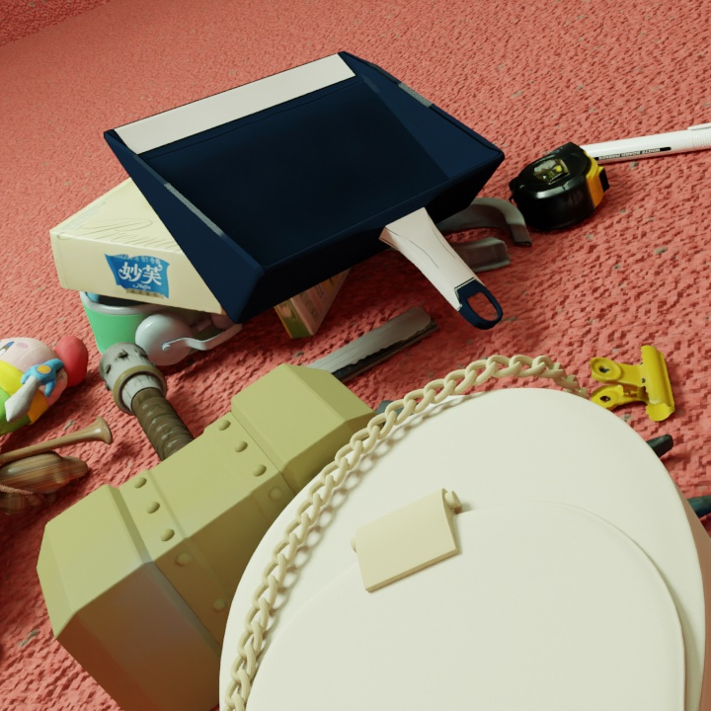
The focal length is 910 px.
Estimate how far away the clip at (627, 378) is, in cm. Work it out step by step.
Opposite edges: (590, 398), (674, 398)
Actual size ≈ 4.9 cm
Size in pixels = 674 - 590 = 84 px
Depth = focal length × actual size / size in pixels = 910 × 4.9 / 84 = 53.1 cm
